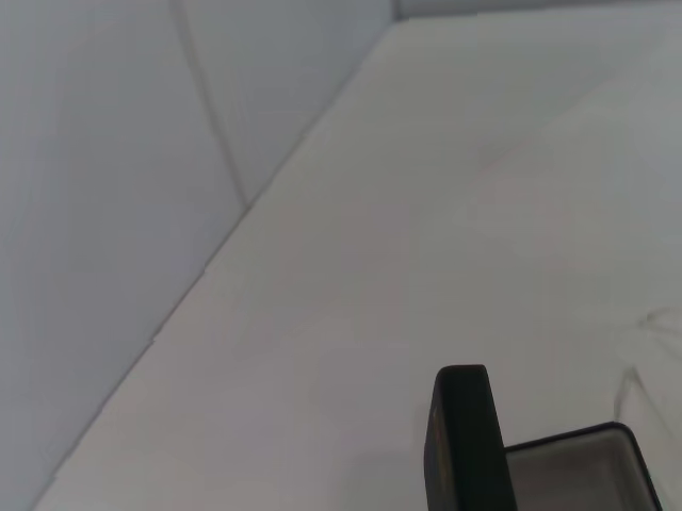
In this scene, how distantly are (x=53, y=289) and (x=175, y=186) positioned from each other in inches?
4.62

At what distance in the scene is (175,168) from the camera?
0.45m

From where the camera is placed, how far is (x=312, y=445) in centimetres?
36.5

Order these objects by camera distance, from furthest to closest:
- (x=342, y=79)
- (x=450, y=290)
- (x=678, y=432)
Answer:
(x=342, y=79) > (x=450, y=290) > (x=678, y=432)

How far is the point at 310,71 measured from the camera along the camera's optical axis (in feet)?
2.05

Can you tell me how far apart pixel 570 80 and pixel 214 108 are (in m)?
0.35

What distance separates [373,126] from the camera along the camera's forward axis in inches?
24.75

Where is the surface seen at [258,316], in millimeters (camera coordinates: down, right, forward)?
(41, -53, 453)

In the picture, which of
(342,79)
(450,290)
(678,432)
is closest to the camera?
(678,432)

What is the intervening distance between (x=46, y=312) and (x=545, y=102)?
1.523 ft

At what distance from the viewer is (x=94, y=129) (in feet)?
1.24

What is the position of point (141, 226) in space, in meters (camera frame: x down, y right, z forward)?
(-0.021, -0.126, 0.425)

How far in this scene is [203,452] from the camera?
37.7 cm

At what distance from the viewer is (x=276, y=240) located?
516 millimetres

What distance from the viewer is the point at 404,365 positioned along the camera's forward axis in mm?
394

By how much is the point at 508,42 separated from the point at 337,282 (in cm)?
39.8

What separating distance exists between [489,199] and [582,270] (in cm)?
10.4

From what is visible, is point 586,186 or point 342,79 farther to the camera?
point 342,79

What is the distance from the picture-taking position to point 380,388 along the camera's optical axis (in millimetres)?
385

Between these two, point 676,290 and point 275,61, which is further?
point 275,61

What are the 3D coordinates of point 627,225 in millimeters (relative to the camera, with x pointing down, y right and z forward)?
(-23, 203, 454)

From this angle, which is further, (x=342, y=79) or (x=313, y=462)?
(x=342, y=79)

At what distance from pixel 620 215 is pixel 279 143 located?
285 millimetres
